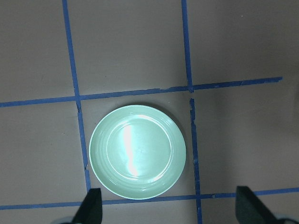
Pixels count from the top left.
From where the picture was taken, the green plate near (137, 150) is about 48.0 centimeters away.
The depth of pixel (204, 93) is 46.4 centimeters.
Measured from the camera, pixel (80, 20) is 45.9 centimeters away.
